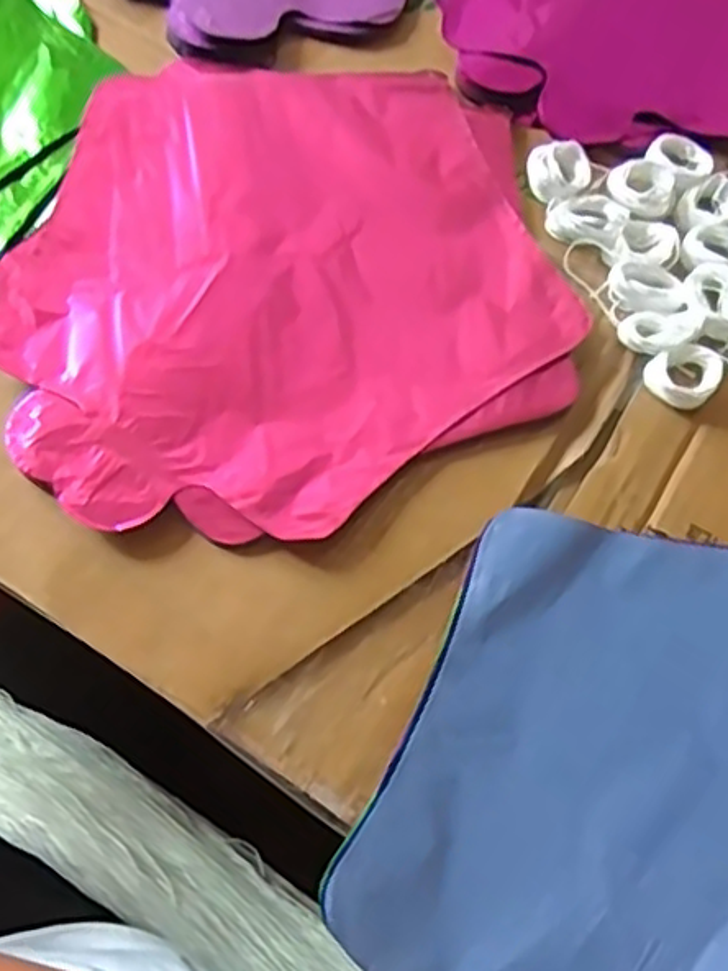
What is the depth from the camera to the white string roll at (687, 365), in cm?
38.0
